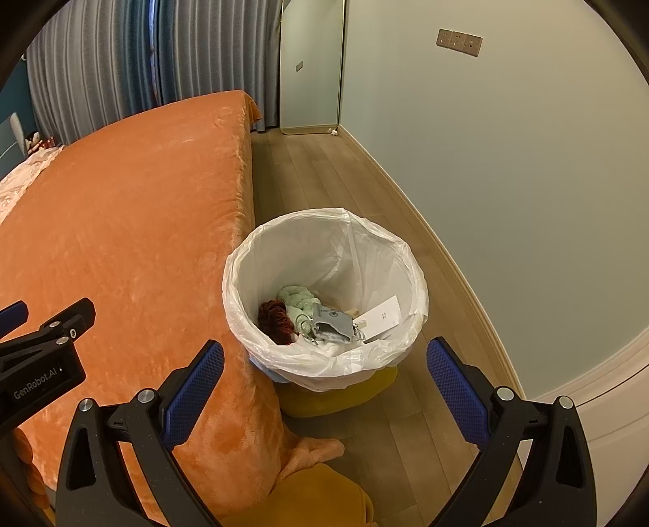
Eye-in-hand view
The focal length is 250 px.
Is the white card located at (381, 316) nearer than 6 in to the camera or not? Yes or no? No
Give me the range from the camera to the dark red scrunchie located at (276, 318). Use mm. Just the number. 384
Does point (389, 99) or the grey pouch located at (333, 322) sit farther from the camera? point (389, 99)
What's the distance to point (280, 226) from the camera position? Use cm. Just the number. 36.0
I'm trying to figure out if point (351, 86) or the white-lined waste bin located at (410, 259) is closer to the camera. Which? white-lined waste bin located at (410, 259)
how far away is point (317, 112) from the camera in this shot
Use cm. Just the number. 179.7
